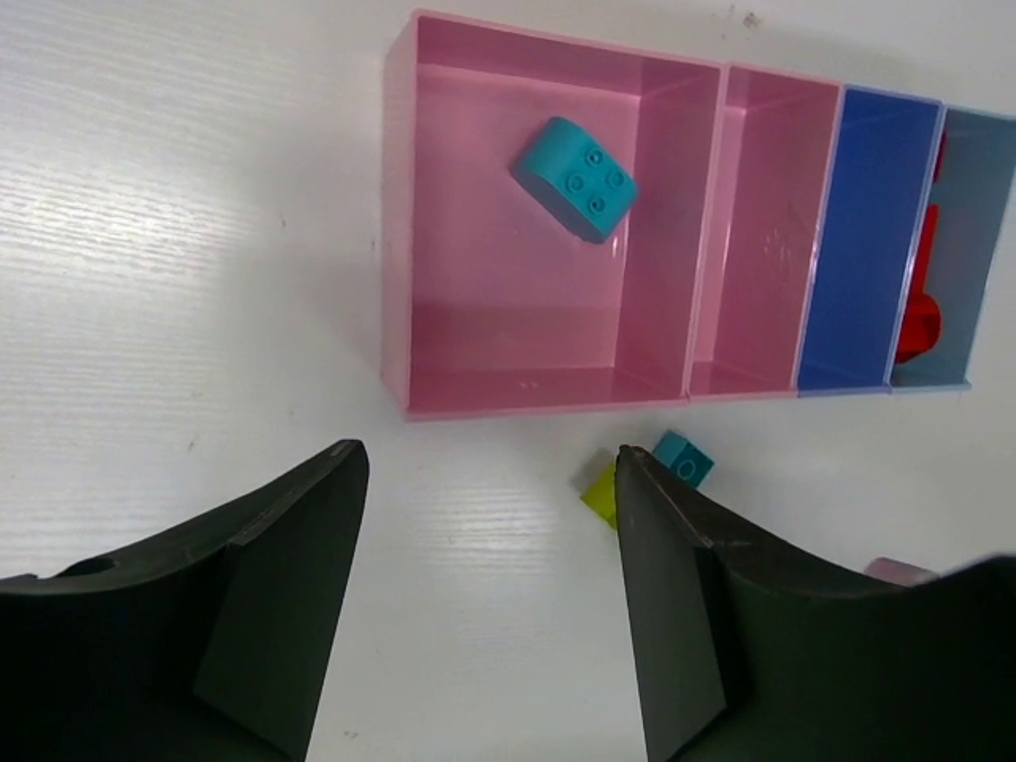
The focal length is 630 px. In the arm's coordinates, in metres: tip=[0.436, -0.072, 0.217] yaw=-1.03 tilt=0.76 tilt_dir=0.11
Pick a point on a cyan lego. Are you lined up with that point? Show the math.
Cyan lego: pixel (565, 170)
Going straight down, the gripper lands at: (359, 345)
Error right in the picture ≈ 0.097 m
Error up in the picture ≈ 0.089 m
Picture right, in the arm's axes = (cos(yaw), sin(yaw)) = (cos(-1.03), sin(-1.03)) = (0.515, -0.857)
Picture up, in the arm's axes = (-sin(yaw), cos(yaw)) = (0.857, 0.515)
Move = error right × picture right + error up × picture up = 0.097 × (0.515, -0.857) + 0.089 × (0.857, 0.515) = (0.126, -0.037) m
Goal = tip + move = (0.436, -0.072) + (0.126, -0.037) = (0.562, -0.109) m
Length of the move = √(0.126² + (-0.037)²) = 0.131 m
Lined up (within 0.02 m)? 0.131 ≥ 0.02, so no
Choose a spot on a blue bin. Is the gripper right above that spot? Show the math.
Blue bin: pixel (891, 134)
Going straight down, the gripper lands at: (359, 345)
Error right in the picture ≈ 0.311 m
Error up in the picture ≈ 0.122 m
Picture right, in the arm's axes = (cos(yaw), sin(yaw)) = (cos(-1.03), sin(-1.03)) = (0.515, -0.857)
Picture up, in the arm's axes = (-sin(yaw), cos(yaw)) = (0.857, 0.515)
Move = error right × picture right + error up × picture up = 0.311 × (0.515, -0.857) + 0.122 × (0.857, 0.515) = (0.265, -0.204) m
Goal = tip + move = (0.436, -0.072) + (0.265, -0.204) = (0.701, -0.276) m
Length of the move = √(0.265² + (-0.204)²) = 0.334 m
Lined up (within 0.02 m)? 0.334 ≥ 0.02, so no
